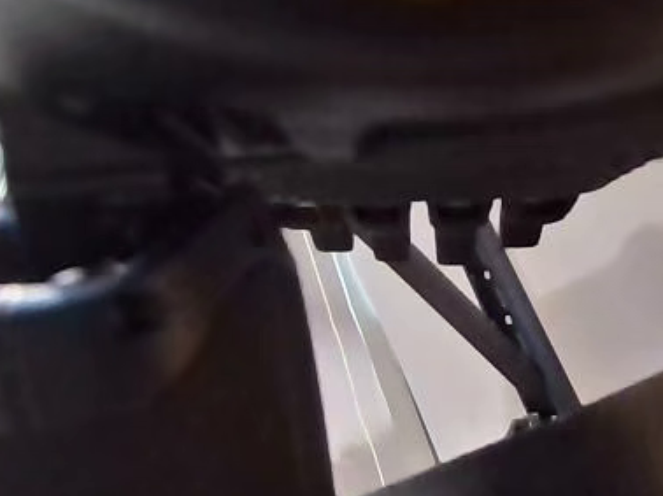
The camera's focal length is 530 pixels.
Q1. Give me the range from the camera to pixel x=574, y=162. Answer in millimeters. Digits only.
A1. 62

Q2. Distance of pixel x=642, y=141 from the lens? Answer in millimeters. Digits only.
A2. 60

Q3. How far does pixel x=102, y=388 sit from pixel x=611, y=475? Answer in millimeters. Digits only.
A3. 117

Q4. How far do you reckon pixel x=642, y=141 is from pixel x=232, y=418? Answer in millimeters. Digits only.
A4. 54

Q5. Pixel x=381, y=102 is how far from the camera? Answer in millimeters. Digits only.
A5. 58

Q6. Which is further off, pixel x=102, y=388 or pixel x=611, y=475?
A6. pixel x=611, y=475

Q7. Pixel x=11, y=242 is how far from the camera? Answer in millimeters. Digits only.
A7. 60

